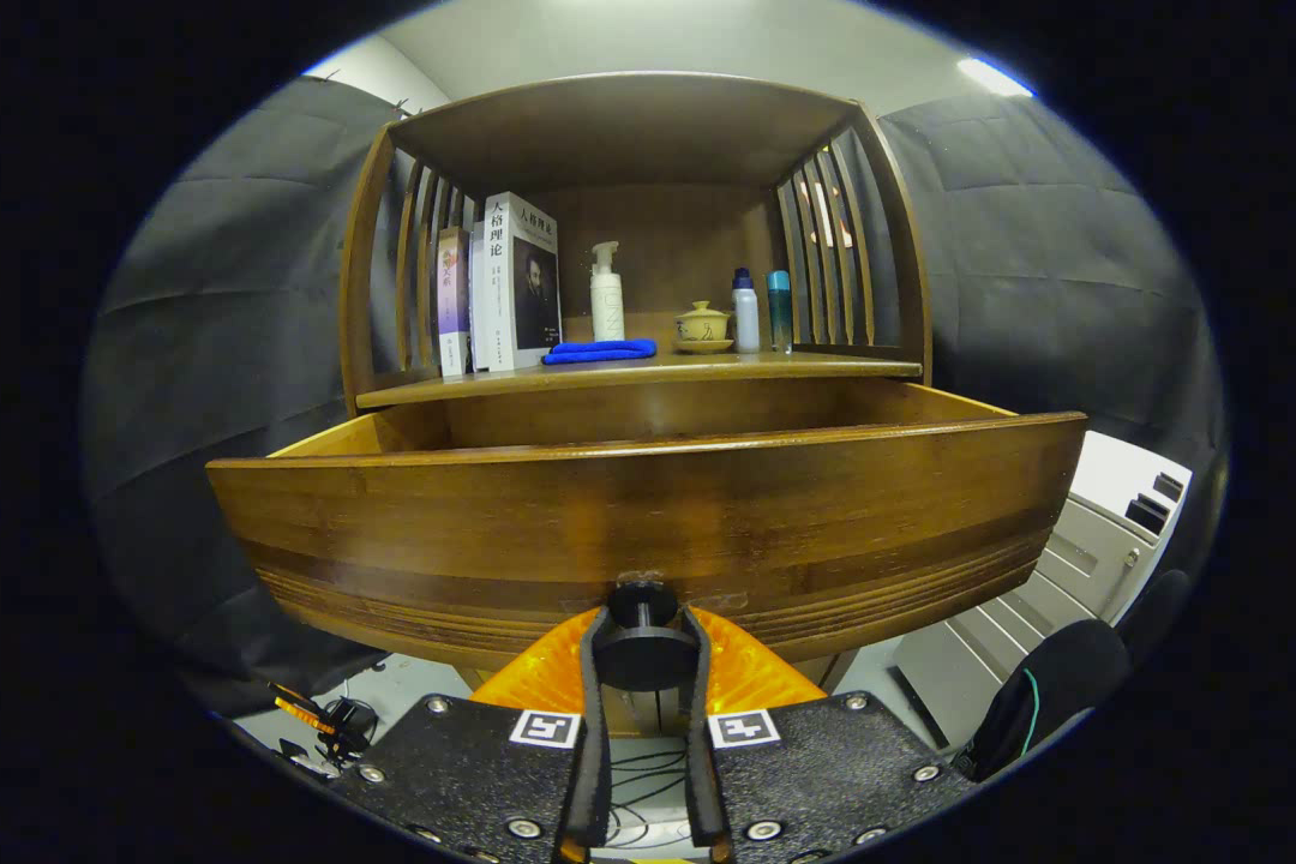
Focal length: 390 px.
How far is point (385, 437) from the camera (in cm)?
30.5
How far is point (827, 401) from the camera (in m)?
0.43
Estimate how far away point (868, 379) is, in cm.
35.7
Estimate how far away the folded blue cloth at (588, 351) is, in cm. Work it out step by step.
Real size ≈ 14.2 cm
Edges: (546, 354), (655, 348)
Size in the image = √((655 - 546)² + (354 - 348)²) = 109 px
Depth = focal length · real size / size in the image = 390 · 14.2 / 109 = 50.8 cm
